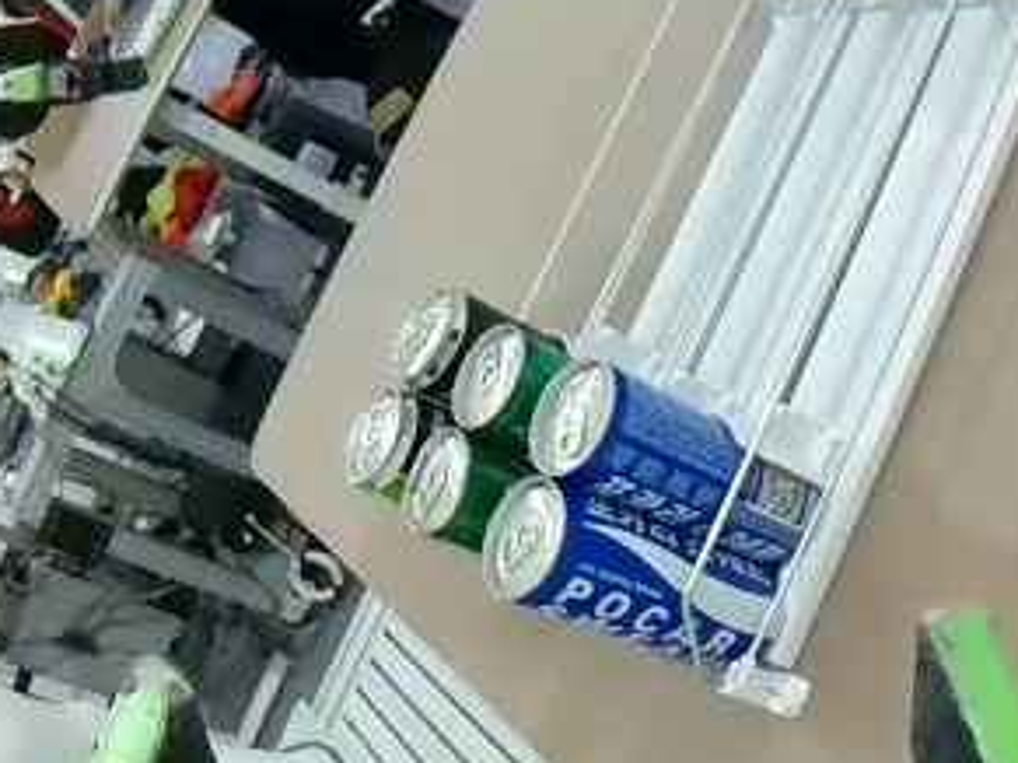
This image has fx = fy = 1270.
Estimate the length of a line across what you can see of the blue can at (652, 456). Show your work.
Physical size ≈ 13.2 cm
Edges: (541, 399), (799, 531)
Apparent size = √((799 - 541)² + (531 - 399)²) = 290 px
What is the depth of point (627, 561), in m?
0.511
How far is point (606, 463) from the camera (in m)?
0.504
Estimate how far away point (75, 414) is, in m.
2.447
